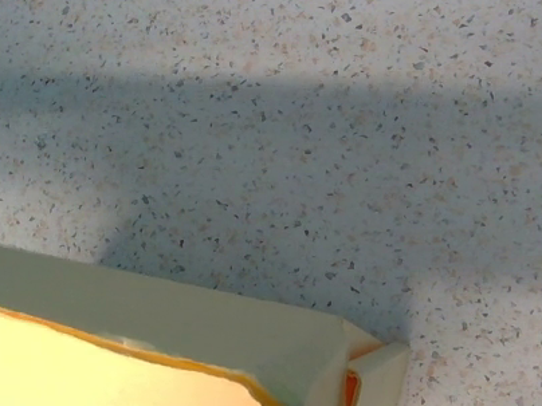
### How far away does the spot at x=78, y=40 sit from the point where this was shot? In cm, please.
Maybe 28.8 cm.

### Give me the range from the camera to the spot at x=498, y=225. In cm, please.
About 19.9 cm.

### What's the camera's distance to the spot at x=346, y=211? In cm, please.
Depth: 22.1 cm.

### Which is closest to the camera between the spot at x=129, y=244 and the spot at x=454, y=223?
Closer: the spot at x=454, y=223

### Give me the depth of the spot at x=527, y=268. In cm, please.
Around 19.2 cm.

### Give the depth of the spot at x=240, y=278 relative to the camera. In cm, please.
I'd say 23.1 cm.

